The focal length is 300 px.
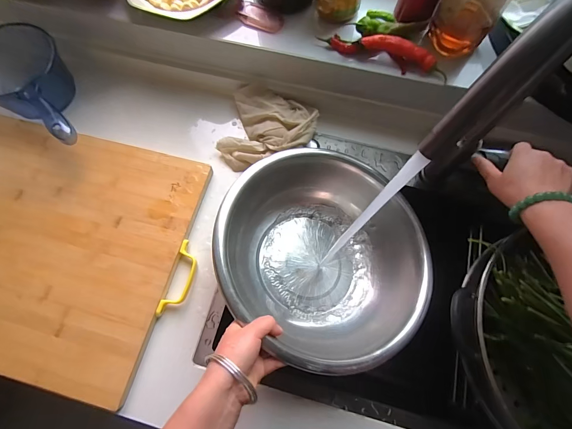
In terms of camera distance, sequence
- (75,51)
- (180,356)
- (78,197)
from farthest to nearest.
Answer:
(75,51) → (78,197) → (180,356)

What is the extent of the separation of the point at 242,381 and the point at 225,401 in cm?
2.4

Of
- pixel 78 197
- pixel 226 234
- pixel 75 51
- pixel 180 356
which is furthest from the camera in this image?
pixel 75 51

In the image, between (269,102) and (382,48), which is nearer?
(382,48)

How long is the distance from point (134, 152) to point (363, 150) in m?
0.435

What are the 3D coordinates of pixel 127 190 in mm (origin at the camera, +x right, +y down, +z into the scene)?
(-283, -42, 532)

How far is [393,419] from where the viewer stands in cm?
43.3

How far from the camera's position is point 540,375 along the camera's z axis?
42.1 centimetres

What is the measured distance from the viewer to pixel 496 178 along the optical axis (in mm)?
415

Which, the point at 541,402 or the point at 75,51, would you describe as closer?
the point at 541,402

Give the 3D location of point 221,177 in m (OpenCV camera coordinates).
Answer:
(-0.121, -0.070, 0.556)

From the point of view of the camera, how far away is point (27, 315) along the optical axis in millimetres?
456

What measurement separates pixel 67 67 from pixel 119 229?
0.374 m

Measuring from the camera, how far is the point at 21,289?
18.49 inches

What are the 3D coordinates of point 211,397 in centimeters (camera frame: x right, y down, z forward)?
(-7.3, 17.9, 29.2)

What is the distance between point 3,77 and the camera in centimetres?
59.1

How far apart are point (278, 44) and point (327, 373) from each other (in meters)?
0.522

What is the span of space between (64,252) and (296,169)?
401 millimetres

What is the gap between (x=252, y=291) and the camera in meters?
0.466

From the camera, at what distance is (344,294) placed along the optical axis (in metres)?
0.533

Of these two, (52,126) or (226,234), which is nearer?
(226,234)

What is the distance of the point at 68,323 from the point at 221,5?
592 mm

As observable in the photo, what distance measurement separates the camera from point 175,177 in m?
0.542
